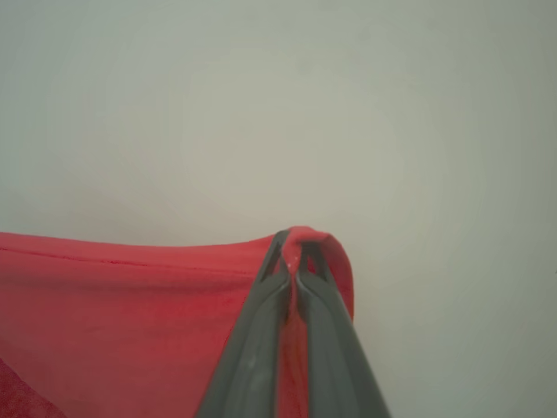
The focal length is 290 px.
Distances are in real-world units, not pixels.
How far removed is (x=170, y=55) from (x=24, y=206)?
0.355 m

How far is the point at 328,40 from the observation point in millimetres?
306

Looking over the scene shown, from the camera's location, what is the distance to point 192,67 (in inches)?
13.97

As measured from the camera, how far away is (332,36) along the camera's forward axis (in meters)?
0.304

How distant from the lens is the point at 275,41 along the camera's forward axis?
0.321m

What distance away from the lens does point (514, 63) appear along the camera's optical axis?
26.1 cm

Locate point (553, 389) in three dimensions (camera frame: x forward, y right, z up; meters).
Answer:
(0.300, 0.350, -0.230)

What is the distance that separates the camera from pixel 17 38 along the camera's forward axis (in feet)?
1.357

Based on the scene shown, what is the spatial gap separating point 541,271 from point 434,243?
11.1 cm

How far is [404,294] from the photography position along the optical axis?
32.6 cm

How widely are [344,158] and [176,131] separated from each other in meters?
0.217

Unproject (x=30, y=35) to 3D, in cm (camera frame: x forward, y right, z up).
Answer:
(40.6, -32.8, 22.9)

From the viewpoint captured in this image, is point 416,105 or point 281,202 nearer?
point 416,105

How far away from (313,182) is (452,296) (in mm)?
212

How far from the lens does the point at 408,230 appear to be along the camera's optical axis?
0.301 metres

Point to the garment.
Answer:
(108, 302)

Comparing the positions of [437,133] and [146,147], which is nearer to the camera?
[437,133]
